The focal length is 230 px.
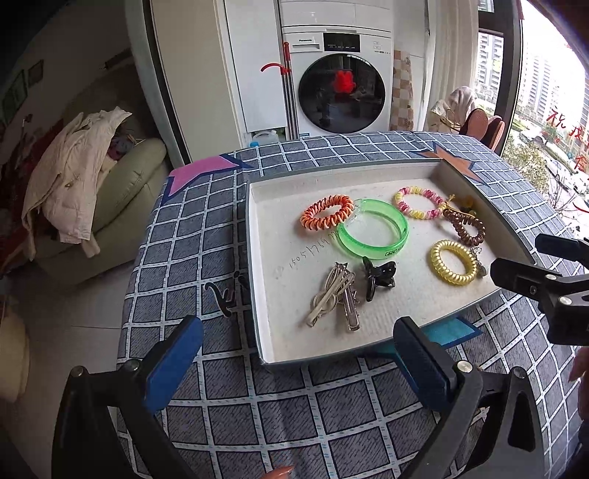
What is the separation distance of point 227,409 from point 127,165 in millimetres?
886

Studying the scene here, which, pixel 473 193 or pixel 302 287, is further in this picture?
pixel 473 193

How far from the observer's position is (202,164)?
384 millimetres

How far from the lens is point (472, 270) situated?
0.590 feet

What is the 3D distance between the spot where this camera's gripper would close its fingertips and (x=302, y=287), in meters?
0.068

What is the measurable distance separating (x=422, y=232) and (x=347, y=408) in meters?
0.192

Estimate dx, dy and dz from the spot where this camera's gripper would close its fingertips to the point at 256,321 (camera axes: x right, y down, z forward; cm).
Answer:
(-2.7, 1.3, 1.7)

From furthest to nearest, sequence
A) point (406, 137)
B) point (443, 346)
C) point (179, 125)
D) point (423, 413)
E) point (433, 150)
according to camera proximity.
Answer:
point (179, 125)
point (406, 137)
point (433, 150)
point (443, 346)
point (423, 413)

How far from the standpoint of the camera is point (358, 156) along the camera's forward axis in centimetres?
34.9

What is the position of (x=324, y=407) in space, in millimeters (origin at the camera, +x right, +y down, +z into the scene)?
(20, 111, 134)

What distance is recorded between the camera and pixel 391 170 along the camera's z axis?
0.279 meters

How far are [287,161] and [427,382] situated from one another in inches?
13.90

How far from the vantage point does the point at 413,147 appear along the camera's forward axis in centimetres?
37.1

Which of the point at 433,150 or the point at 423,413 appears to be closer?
the point at 423,413

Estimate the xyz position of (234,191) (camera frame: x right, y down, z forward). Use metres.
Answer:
(-0.089, -0.086, 0.310)

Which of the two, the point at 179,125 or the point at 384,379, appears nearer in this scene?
the point at 384,379

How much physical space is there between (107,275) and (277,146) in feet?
3.913

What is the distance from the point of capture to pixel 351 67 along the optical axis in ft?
2.880

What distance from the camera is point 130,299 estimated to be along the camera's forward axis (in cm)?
20.5

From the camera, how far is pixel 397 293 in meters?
0.183

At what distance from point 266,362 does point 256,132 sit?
132.5 cm

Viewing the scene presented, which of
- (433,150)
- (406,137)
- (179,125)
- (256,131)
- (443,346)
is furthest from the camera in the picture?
(256,131)

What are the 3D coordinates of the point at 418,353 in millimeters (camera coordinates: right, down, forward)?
(50, 41, 77)

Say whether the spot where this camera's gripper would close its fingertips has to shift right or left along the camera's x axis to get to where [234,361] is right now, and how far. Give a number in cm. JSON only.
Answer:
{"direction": "left", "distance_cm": 4.9}

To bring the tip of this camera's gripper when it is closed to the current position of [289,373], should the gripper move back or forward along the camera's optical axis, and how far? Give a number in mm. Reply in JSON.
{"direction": "forward", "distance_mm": 23}

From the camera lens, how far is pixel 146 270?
0.754 ft

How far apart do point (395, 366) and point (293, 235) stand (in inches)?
6.32
